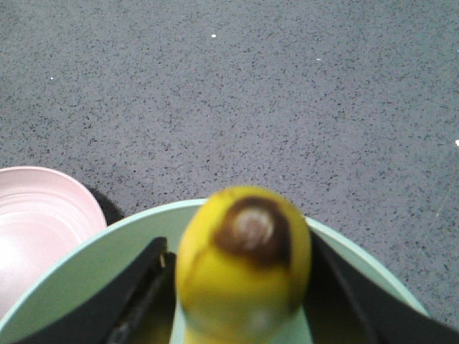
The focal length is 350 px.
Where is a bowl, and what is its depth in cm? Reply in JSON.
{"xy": [88, 268], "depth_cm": 17.8}
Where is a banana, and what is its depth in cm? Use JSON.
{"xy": [242, 271], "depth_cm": 8.5}
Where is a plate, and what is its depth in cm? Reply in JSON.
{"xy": [50, 213], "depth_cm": 29.5}
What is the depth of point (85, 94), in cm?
38.8
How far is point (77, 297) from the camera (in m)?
0.18
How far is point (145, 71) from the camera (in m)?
0.40
